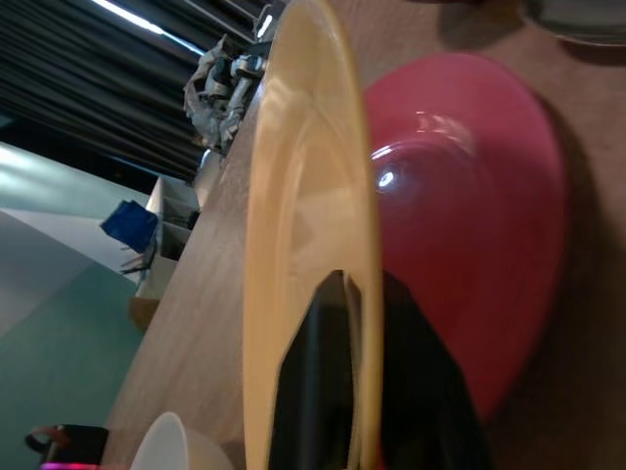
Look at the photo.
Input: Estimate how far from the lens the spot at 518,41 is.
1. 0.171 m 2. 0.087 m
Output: 1. 0.171 m
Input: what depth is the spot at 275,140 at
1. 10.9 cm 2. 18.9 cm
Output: 2. 18.9 cm
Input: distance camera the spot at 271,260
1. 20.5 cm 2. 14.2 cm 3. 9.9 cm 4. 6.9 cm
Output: 1. 20.5 cm
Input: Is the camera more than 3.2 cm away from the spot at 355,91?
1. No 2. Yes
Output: 2. Yes
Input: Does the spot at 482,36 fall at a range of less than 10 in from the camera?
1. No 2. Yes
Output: 2. Yes
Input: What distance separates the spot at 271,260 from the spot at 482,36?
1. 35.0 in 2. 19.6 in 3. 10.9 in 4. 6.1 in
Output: 4. 6.1 in
